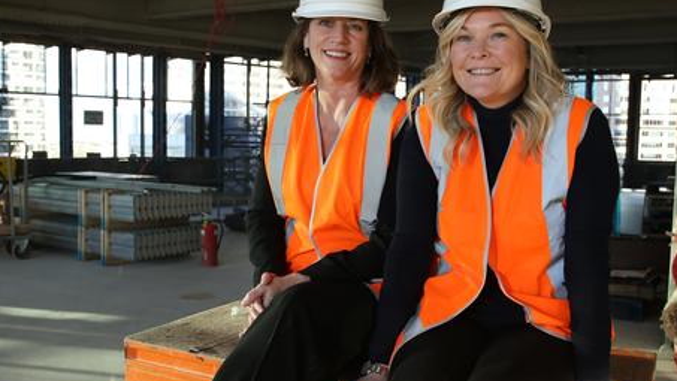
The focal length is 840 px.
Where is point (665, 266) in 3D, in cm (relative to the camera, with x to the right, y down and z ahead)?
(329, 77, 843)

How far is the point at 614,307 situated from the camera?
8.57 metres

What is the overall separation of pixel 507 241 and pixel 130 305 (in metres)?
6.79

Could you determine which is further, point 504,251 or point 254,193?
point 254,193

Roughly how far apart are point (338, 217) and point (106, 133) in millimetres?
19839

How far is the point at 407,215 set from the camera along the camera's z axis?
2769mm

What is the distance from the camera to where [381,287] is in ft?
9.30

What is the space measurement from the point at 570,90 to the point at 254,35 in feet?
55.0

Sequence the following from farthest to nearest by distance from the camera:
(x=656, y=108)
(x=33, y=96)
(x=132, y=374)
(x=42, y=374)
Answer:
1. (x=656, y=108)
2. (x=33, y=96)
3. (x=42, y=374)
4. (x=132, y=374)

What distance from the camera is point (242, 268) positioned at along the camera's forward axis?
1156cm

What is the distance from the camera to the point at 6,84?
19.2 m

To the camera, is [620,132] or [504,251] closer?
[504,251]

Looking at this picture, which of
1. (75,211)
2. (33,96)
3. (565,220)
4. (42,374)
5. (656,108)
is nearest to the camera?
(565,220)

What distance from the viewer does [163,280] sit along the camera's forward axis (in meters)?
10.4

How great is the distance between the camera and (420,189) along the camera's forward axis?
2.76 m

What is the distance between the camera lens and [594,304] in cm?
242

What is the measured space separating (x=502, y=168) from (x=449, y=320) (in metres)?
0.51

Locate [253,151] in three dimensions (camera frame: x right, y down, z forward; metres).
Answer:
(-2.51, -1.14, 24.63)

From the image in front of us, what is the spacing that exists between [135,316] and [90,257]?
403 cm

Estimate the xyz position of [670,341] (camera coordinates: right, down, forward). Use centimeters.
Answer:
(291, 132, 732)

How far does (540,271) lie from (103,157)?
20.4 metres

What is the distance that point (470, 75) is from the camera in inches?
104

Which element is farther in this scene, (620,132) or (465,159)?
(620,132)
